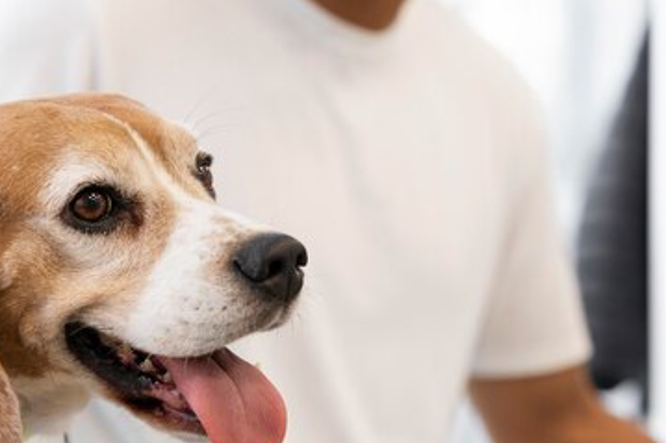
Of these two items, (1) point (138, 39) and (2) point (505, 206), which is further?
(2) point (505, 206)

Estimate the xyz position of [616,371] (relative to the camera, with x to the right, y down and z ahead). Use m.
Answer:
(0.68, 0.36, 3.17)

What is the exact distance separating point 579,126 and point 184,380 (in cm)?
355

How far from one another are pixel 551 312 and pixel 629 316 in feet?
4.30

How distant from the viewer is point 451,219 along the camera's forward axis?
50.8 inches

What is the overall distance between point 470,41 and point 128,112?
81 cm

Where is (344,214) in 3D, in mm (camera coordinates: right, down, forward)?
(9, -6, 1130)

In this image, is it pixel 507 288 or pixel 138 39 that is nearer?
pixel 138 39

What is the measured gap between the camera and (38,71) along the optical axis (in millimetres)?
1022

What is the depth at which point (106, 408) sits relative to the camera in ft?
3.38

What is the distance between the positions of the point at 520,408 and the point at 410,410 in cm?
61

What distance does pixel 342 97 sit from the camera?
1.17 meters

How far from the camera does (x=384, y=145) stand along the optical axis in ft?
3.91

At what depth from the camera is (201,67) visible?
3.32ft

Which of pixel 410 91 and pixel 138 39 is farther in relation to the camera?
pixel 410 91

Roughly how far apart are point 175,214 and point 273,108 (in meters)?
0.23

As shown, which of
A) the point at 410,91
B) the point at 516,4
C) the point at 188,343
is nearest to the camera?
the point at 188,343

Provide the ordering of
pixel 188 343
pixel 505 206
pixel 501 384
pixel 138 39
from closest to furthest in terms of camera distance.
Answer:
pixel 188 343 → pixel 138 39 → pixel 505 206 → pixel 501 384

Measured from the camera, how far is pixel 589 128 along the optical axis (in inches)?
165

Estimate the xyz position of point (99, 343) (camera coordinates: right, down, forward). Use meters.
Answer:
(-0.15, 0.08, 0.82)

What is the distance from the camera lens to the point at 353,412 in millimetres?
1217

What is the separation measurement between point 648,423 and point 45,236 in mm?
2726

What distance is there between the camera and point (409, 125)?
4.17ft
